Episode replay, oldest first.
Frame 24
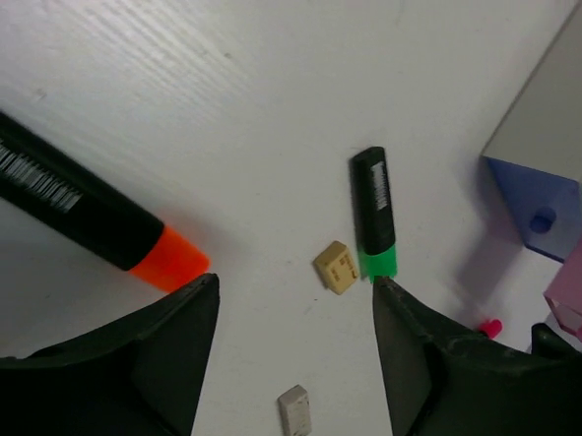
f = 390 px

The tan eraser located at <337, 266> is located 11.1 cm from the end effector's fingertips.
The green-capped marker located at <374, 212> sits 12.4 cm from the gripper's fingertips.
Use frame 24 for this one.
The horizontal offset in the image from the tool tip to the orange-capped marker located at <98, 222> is 7.7 cm left.
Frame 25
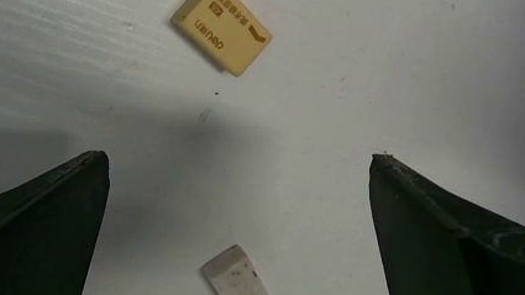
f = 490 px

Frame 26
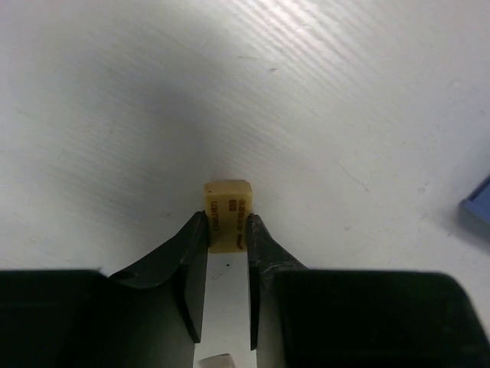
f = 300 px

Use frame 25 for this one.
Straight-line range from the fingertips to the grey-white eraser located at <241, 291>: 10.7 cm.
